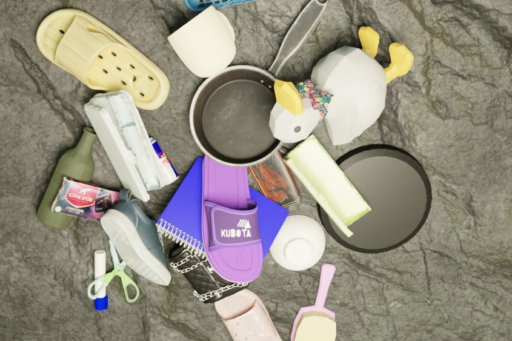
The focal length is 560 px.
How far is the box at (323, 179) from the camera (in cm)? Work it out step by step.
Opposite edges: (287, 153), (352, 234)
Physical span parallel to the image plane ≈ 19.6 cm
Apparent span = sqrt((352 - 287)^2 + (234 - 153)^2) = 104 px
Distance from the camera = focal length * physical span / apparent span = 560 * 19.6 / 104 = 105.5 cm
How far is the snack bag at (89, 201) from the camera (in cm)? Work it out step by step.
Opposite edges: (58, 190), (114, 205)
Physical span parallel to the image plane ≈ 11.3 cm
Apparent span = sqrt((114 - 58)^2 + (205 - 190)^2) = 58 px
Distance from the camera = focal length * physical span / apparent span = 560 * 11.3 / 58 = 109.1 cm
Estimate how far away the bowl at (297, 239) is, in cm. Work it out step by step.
Opposite edges: (269, 248), (325, 248)
Physical span parallel to the image plane ≈ 11.2 cm
Apparent span = 325 - 269 = 56 px
Distance from the camera = focal length * physical span / apparent span = 560 * 11.2 / 56 = 112.0 cm
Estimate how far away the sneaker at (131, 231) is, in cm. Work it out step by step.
Opposite edges: (114, 206), (169, 284)
Physical span parallel to the image plane ≈ 19.1 cm
Apparent span = sqrt((169 - 114)^2 + (284 - 206)^2) = 95 px
Distance from the camera = focal length * physical span / apparent span = 560 * 19.1 / 95 = 112.6 cm
